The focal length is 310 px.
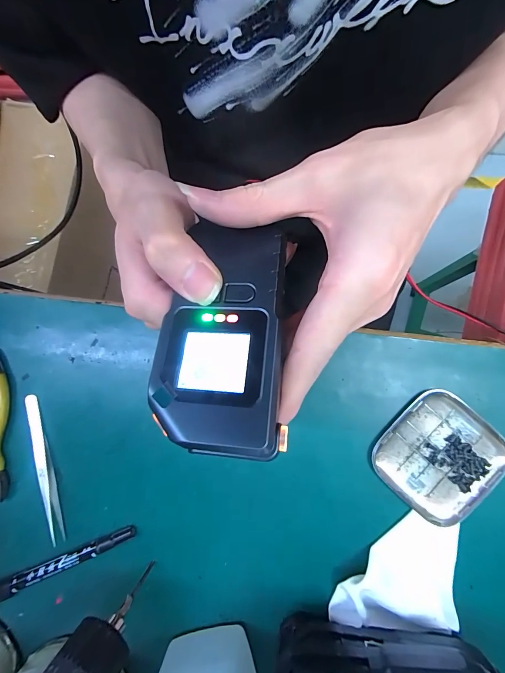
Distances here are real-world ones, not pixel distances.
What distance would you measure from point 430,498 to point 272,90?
314 mm

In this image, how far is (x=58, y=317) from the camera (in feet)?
0.82

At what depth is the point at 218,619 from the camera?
0.21 metres

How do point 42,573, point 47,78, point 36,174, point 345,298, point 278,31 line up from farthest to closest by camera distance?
point 36,174 → point 47,78 → point 42,573 → point 278,31 → point 345,298

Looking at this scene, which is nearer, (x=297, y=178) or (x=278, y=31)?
(x=297, y=178)

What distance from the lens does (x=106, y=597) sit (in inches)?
8.74

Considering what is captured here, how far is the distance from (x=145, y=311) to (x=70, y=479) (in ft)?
0.52

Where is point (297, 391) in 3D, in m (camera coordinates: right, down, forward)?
(0.020, 0.024, 0.138)

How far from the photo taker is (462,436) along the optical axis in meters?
0.21

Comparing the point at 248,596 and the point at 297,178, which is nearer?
the point at 297,178

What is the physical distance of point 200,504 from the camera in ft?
0.74

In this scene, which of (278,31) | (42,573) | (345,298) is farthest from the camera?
(42,573)

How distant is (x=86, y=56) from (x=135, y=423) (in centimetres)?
28.7

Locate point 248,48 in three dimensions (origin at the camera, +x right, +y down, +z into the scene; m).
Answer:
(-0.003, -0.198, 0.216)

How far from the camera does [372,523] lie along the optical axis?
8.28 inches

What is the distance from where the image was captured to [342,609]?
20.4 centimetres

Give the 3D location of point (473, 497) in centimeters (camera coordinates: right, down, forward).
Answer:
(14.3, 10.4, 20.3)

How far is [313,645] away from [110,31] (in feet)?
1.43

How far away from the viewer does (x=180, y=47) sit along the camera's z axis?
245 millimetres

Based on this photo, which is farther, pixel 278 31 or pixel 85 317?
pixel 85 317

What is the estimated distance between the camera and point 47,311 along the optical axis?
0.25 metres
